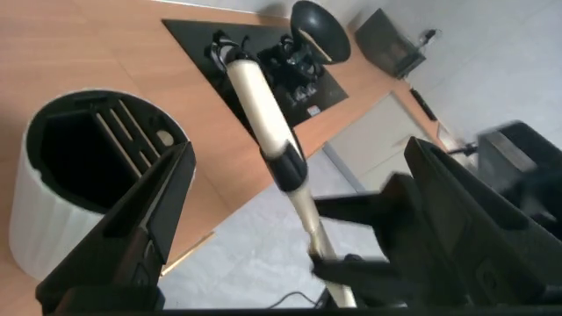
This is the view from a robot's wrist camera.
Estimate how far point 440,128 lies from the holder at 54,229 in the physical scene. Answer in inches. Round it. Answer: 85 in
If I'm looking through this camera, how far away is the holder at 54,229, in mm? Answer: 227 mm
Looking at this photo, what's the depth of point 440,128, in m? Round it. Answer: 1.93 m
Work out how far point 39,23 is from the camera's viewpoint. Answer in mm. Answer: 497 mm
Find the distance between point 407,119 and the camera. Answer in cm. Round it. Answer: 183 cm
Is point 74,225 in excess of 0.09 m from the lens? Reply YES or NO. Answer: YES
